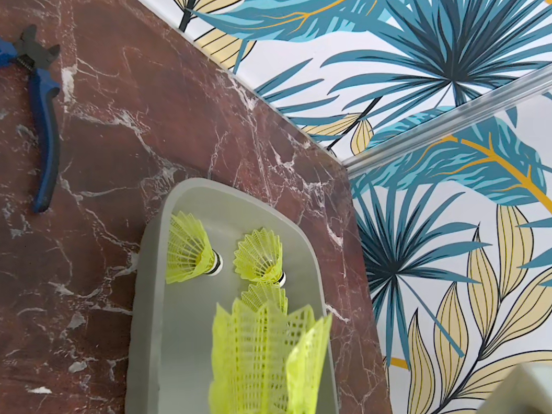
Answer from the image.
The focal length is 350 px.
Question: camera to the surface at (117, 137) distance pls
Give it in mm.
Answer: 347 millimeters

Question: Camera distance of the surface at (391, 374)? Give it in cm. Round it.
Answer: 75 centimeters

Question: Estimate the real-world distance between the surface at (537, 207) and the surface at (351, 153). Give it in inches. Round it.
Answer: 15 inches

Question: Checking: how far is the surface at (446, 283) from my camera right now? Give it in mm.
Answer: 732 millimeters

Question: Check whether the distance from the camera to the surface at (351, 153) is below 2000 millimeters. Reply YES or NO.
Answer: YES

